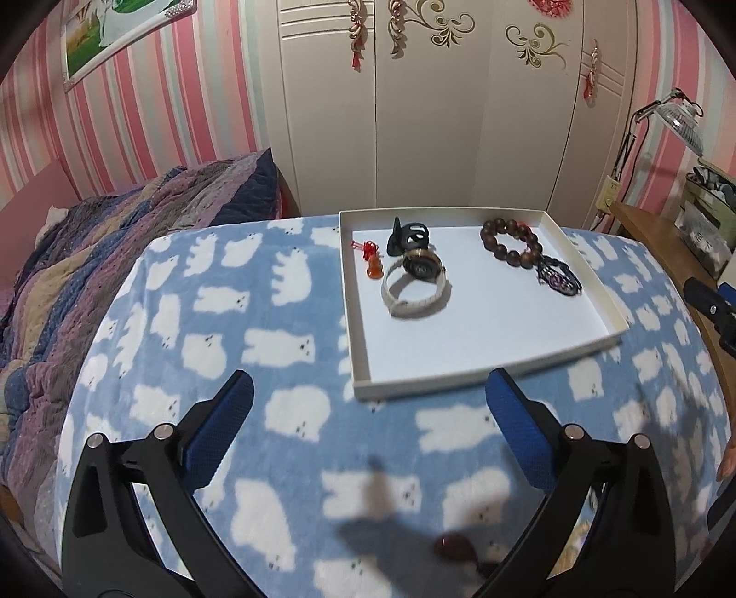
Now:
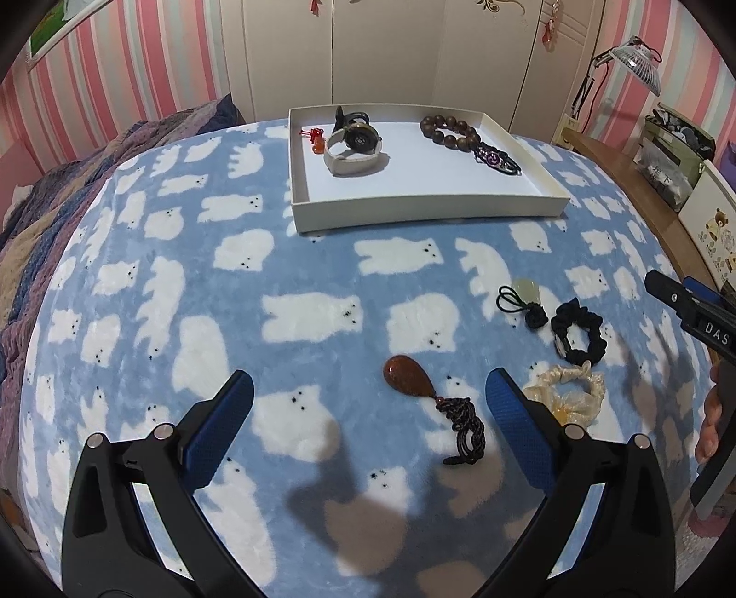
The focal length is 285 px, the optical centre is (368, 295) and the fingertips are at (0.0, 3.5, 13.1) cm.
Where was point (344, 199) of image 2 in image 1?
[408, 379]
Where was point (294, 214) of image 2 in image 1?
[352, 378]
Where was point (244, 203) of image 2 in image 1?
[293, 346]
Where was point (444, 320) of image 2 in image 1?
[495, 495]
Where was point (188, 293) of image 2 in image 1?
[240, 453]
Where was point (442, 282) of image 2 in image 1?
[499, 456]
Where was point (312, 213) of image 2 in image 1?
[374, 389]
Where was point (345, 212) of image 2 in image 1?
[409, 388]
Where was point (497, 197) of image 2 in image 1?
[562, 353]
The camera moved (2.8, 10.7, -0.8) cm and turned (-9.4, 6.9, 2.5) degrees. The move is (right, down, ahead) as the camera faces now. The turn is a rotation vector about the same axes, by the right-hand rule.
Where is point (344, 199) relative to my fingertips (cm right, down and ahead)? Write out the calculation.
Match in image 1: (408, 379)
Lens distortion: small
Without the rotation = (408, 379) rotated by (9.4, -6.9, -2.5) degrees = (375, 329)
Disparity in y = 329 - 199 = 130 px
Pixels from centre = 329 - 295 = 34 px
Depth = (focal length · move down - pixels from centre · move ahead) / disparity = (285 · 10.7 - 34 · (-0.8)) / 130 = (3049.5 - (-27.2)) / 130 = 3076.7 / 130 = 23.7 cm
Right of the camera ≈ -2.1 cm
Down from the camera ≈ -8.3 cm
From the fingertips = (right, down, depth) - fingertips = (-2.1, -8.3, 23.7) - (0.0, 3.5, 13.1) = (-2.1, -11.8, 10.6) cm
Between the fingers? no
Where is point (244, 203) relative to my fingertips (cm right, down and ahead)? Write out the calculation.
Match in image 1: (293, 346)
Lens distortion: too large to triangulate
Depth by eye ≈ 27.0 cm
Right of the camera ≈ -13.2 cm
Down from the camera ≈ -9.7 cm
From the fingertips = (right, down, depth) - fingertips = (-13.2, -9.7, 27.0) - (0.0, 3.5, 13.1) = (-13.2, -13.2, 13.9) cm
Between the fingers? no
